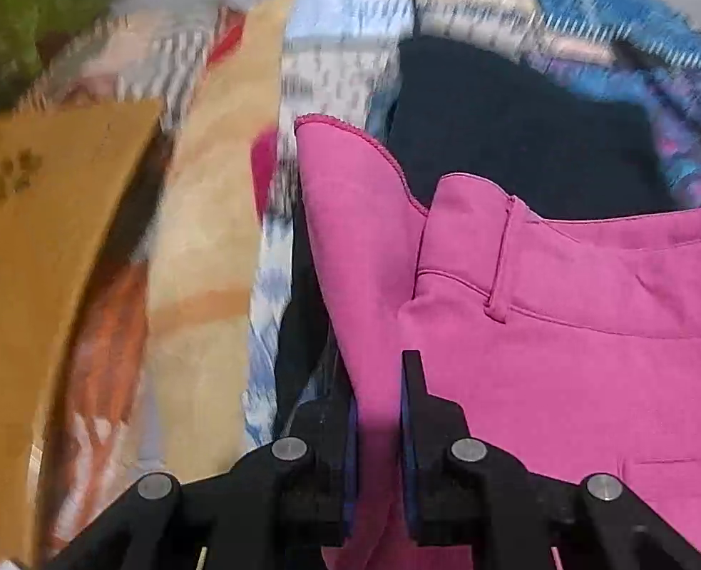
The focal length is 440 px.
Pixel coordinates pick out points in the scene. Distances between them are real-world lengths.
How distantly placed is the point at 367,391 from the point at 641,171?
21.6cm

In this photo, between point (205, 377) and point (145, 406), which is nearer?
point (205, 377)

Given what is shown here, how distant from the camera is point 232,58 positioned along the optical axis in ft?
1.233

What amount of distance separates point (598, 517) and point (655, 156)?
0.792 feet

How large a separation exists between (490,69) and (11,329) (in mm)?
378

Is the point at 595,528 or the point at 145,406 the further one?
the point at 145,406

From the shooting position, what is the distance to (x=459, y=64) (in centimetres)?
19.5

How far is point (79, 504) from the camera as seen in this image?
242 mm

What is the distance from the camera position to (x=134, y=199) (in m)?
0.364

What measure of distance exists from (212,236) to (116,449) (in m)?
0.167

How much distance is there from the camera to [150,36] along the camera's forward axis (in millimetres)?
531

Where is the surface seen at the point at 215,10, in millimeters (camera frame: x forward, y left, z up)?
(546, 211, 407)

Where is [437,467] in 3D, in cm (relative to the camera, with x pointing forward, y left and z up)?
(7.2, -1.5, -3.3)

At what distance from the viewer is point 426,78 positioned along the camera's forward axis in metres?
0.194

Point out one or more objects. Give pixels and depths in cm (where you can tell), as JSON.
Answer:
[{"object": "pink pants", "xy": [591, 337]}, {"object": "dark navy garment", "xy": [519, 130], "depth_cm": 19.9}]

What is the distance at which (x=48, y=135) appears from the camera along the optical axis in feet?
1.257

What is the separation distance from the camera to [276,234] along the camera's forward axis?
0.269m

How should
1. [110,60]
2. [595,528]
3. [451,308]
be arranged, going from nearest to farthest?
[595,528], [451,308], [110,60]
